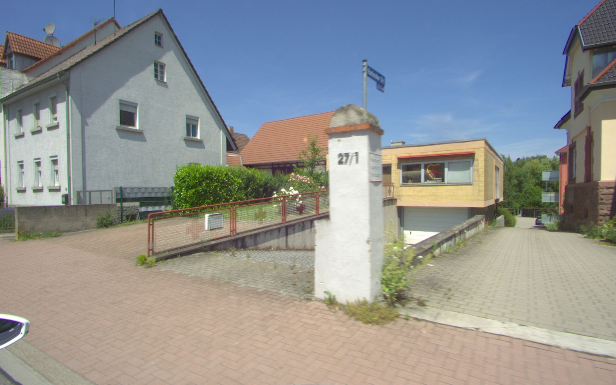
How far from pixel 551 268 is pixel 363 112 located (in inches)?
222

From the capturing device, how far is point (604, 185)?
13.0 metres

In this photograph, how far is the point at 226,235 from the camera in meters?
8.73

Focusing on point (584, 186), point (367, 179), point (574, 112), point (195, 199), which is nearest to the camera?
point (367, 179)

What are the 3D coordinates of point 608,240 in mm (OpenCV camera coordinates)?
(11188, 1521, 11746)

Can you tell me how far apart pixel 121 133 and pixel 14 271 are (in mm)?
11812

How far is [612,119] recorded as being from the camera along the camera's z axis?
12960mm

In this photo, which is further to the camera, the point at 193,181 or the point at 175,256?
the point at 193,181

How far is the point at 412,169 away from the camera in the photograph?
2066 centimetres

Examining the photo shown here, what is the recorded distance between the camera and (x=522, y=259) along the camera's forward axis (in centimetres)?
756

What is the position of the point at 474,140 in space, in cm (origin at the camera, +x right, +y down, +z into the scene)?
(838, -284, 1594)

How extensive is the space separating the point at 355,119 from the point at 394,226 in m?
1.38

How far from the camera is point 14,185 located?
1881cm

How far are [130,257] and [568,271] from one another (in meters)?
9.16

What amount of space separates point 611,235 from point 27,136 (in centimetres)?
2730

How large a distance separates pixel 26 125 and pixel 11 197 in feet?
15.3

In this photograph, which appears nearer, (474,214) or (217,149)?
(474,214)

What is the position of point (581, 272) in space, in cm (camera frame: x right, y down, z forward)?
(540, 141, 623)

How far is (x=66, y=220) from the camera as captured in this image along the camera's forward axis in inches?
442

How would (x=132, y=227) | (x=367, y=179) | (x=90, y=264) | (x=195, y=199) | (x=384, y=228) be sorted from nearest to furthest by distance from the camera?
(x=367, y=179)
(x=384, y=228)
(x=90, y=264)
(x=132, y=227)
(x=195, y=199)

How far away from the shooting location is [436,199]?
17.1 m

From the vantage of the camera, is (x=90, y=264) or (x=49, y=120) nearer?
(x=90, y=264)

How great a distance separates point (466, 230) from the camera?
10.7 m
